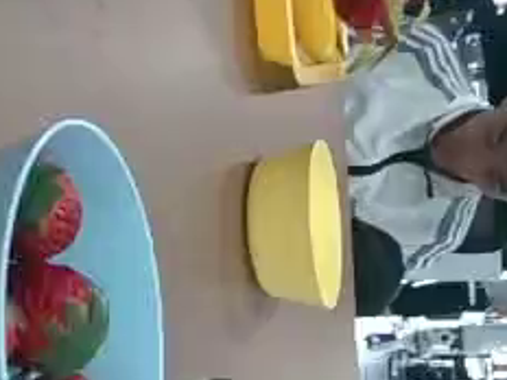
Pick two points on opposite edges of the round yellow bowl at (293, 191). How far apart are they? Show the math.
Actual size ~ 10.1 cm
Opposite edges: (296, 149), (296, 300)
Size in the image = 300 - 149 = 151 px
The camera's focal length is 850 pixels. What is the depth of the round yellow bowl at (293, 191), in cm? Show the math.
Depth = focal length * actual size / size in the image = 850 * 10.1 / 151 = 56.9 cm
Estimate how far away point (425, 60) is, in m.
1.425
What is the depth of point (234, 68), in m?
0.577
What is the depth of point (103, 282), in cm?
29.3
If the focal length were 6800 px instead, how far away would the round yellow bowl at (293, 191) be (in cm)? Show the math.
Depth = focal length * actual size / size in the image = 6800 * 10.1 / 151 = 454.8 cm
